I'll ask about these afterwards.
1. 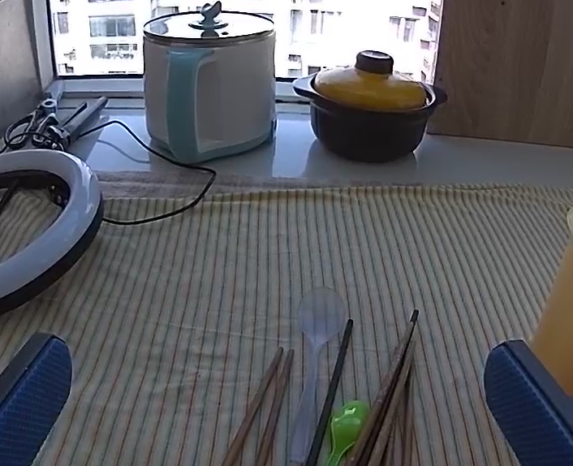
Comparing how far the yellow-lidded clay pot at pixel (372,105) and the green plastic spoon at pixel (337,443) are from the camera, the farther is the yellow-lidded clay pot.
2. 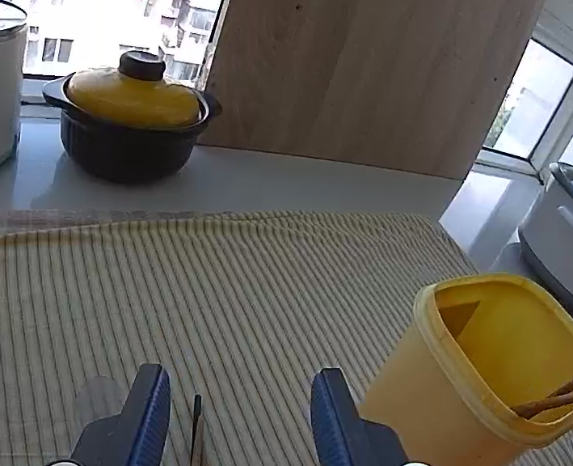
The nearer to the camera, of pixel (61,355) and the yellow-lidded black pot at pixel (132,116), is pixel (61,355).
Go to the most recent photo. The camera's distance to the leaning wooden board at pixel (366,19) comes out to 63 cm.
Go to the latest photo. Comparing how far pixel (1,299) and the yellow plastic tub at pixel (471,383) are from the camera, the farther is pixel (1,299).
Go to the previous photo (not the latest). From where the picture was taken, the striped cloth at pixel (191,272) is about 43 cm away.
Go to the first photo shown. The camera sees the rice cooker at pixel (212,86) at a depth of 53 cm.
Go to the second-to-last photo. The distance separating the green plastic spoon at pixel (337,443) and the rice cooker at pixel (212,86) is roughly 39 cm.
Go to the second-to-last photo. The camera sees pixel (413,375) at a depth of 35 cm.
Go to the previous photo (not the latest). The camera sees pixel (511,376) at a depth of 9 cm.
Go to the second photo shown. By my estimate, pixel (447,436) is 24 cm from the camera.
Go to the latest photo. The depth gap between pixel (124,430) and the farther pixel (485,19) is 62 cm.
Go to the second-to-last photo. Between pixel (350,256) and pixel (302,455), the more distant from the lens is pixel (350,256).
